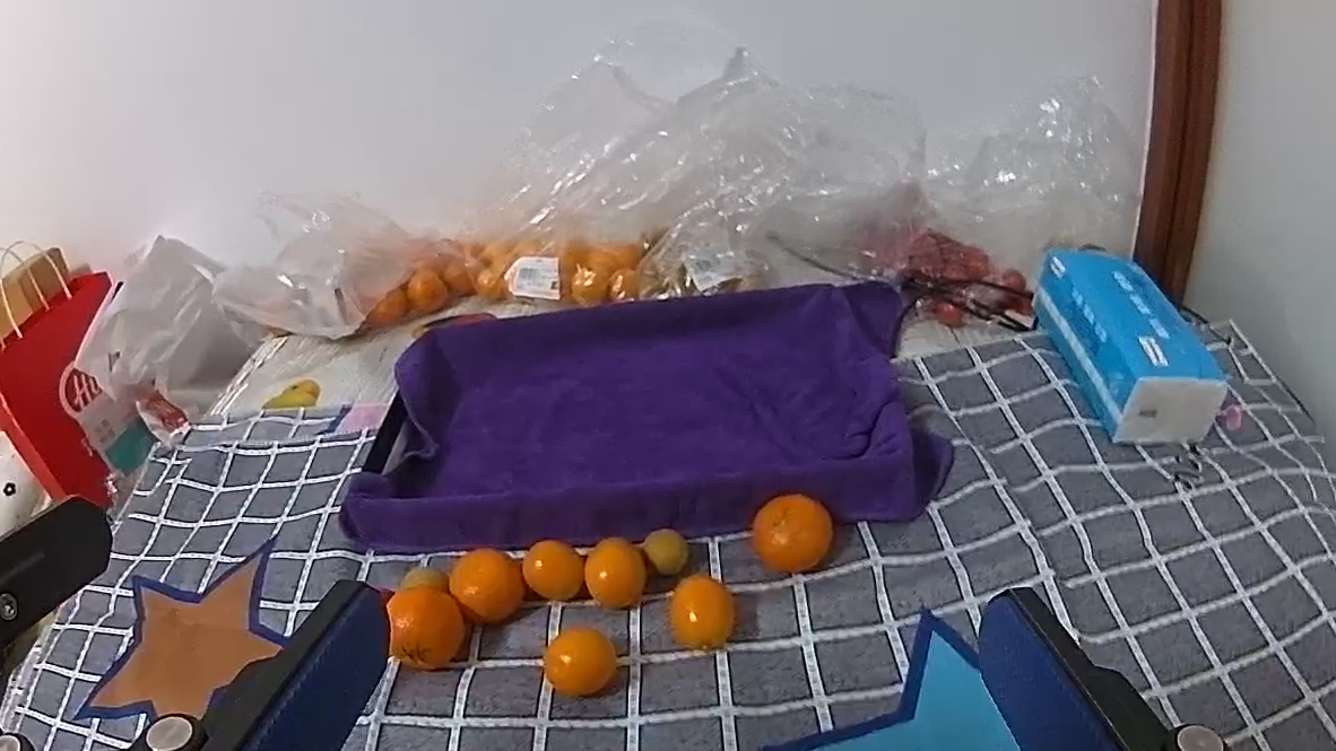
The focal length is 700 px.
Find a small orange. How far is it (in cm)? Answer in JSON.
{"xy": [794, 530], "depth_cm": 34.7}
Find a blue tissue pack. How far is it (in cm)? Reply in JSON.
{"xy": [1138, 361], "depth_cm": 36.5}
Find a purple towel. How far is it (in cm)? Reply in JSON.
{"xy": [674, 412], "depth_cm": 47.1}
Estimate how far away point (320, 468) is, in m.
0.465
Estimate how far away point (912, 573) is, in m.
0.340
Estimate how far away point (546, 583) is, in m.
0.345
